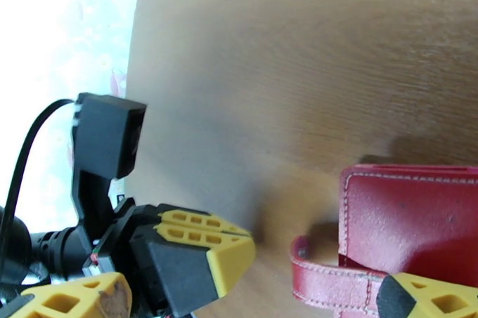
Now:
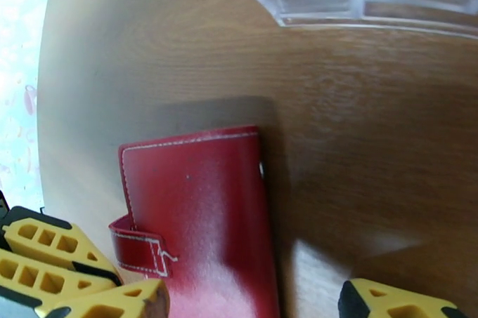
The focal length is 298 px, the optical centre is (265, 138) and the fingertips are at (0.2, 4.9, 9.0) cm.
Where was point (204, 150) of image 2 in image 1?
[475, 193]
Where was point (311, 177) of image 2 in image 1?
out of view
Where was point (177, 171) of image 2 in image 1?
[436, 211]
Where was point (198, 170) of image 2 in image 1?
[465, 213]
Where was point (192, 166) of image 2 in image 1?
[457, 208]
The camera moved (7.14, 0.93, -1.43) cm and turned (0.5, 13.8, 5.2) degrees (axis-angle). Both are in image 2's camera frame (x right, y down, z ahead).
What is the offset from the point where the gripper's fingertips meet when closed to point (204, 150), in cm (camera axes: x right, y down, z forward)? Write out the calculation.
Same point in image 1: (475, 193)
Lens distortion: too large to triangulate
Depth: about 10.0 cm
Right of the camera = (x - centre x) * depth / focal length = (204 - 265) * 10.0 / 298 = -2.0 cm
Down from the camera = (y - centre y) * depth / focal length = (150 - 138) * 10.0 / 298 = 0.4 cm
Offset = (right, down, depth) - fingertips = (-2.0, 0.4, 10.0) - (0.2, 4.9, 9.0) = (-2.2, -4.5, 1.0) cm
Between the fingers? no
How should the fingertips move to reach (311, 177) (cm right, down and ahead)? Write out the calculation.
Same point in image 1: out of view, so can't triangulate
Depth: about 10.2 cm
Right of the camera = (x - centre x) * depth / focal length = (311 - 265) * 10.2 / 298 = 1.6 cm
Down from the camera = (y - centre y) * depth / focal length = (177 - 138) * 10.2 / 298 = 1.3 cm
Offset = (right, down, depth) - fingertips = (1.6, 1.3, 10.2) - (0.2, 4.9, 9.0) = (1.4, -3.6, 1.2) cm
Between the fingers? no
